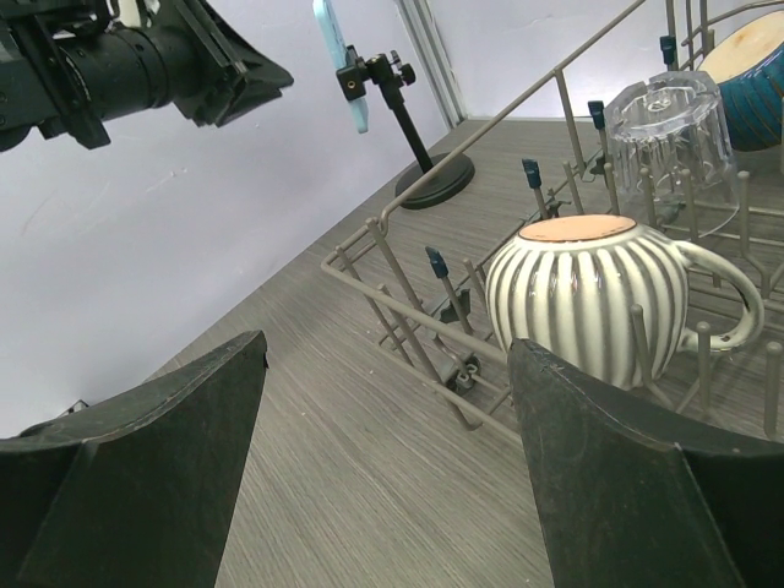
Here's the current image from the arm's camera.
Is the separation between the striped mug located at column 567, row 281 and the tool tip below 0.086 metres?
1) Yes
2) No
2
